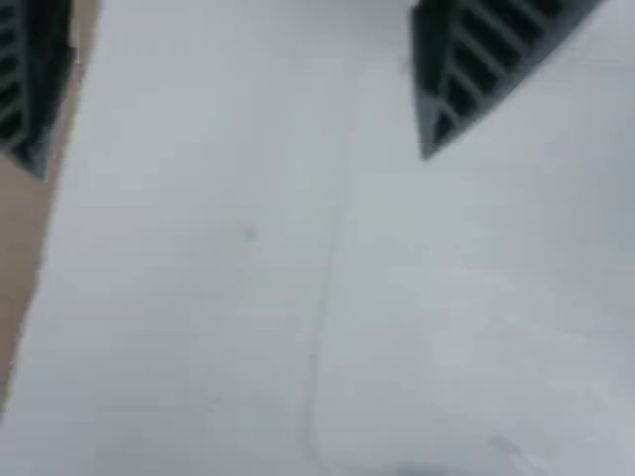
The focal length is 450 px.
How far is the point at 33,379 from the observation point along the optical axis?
0.853 ft

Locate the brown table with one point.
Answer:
[15, 298]

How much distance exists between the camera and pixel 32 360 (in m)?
0.26

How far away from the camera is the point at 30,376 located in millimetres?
260
